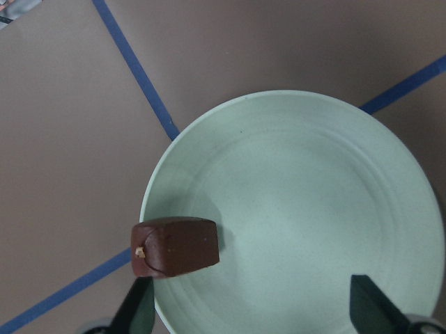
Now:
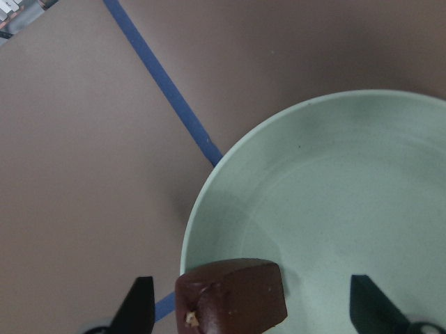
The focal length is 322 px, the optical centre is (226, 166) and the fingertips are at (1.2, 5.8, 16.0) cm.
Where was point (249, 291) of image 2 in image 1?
[187, 237]
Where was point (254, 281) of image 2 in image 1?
[192, 231]
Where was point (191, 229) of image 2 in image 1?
[149, 192]
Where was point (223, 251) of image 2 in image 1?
[176, 211]
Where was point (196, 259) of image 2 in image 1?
[153, 215]
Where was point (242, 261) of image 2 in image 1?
[186, 218]
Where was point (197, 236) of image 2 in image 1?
[154, 199]
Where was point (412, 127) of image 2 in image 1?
[326, 122]
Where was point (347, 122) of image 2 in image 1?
[278, 115]
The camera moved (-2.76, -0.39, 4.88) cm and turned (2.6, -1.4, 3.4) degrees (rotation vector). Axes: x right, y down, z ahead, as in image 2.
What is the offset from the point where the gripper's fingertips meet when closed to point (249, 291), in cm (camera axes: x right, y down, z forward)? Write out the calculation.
Match in image 1: (187, 237)
Lens distortion: small
Corrected for the turn = (187, 237) rotated by (-2.6, 1.4, -3.4) degrees = (199, 254)
Disparity in x = 199 − 249 = -50 px
Pixels from centre = 199 − 226 = -27 px
Depth = (focal length × move right − pixels from centre × move ahead) ÷ disparity = (322 × (-2.76) − (-27) × 4.88) ÷ (-50) = (-888.72 − (-131.76)) ÷ (-50) = -756.96 ÷ (-50) = 15.1 cm
Right of the camera = (x − centre x) × depth ÷ focal length = (249 − 226) × 15.1 ÷ 322 = 1.1 cm
Down from the camera = (y − centre y) × depth ÷ focal length = (291 − 166) × 15.1 ÷ 322 = 5.9 cm
From the fingertips = (right, down, depth) − fingertips = (1.1, 5.9, 15.1) − (1.2, 5.8, 16.0) = (-0.1, 0.1, -0.9) cm
Would closing now pinch that exact spot? yes
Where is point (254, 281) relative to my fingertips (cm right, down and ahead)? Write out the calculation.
Match in image 1: (192, 231)
Lens distortion: small
Corrected for the turn = (192, 231) rotated by (-2.6, 1.4, -3.4) degrees = (204, 248)
Disparity in x = 204 − 254 = -50 px
Pixels from centre = 204 − 226 = -22 px
Depth = (focal length × move right − pixels from centre × move ahead) ÷ disparity = (322 × (-2.76) − (-22) × 4.88) ÷ (-50) = (-888.72 − (-107.36)) ÷ (-50) = -781.36 ÷ (-50) = 15.6 cm
Right of the camera = (x − centre x) × depth ÷ focal length = (254 − 226) × 15.6 ÷ 322 = 1.4 cm
Down from the camera = (y − centre y) × depth ÷ focal length = (281 − 166) × 15.6 ÷ 322 = 5.6 cm
From the fingertips = (right, down, depth) − fingertips = (1.4, 5.6, 15.6) − (1.2, 5.8, 16.0) = (0.2, -0.2, -0.4) cm
Would closing now pinch that exact spot? yes
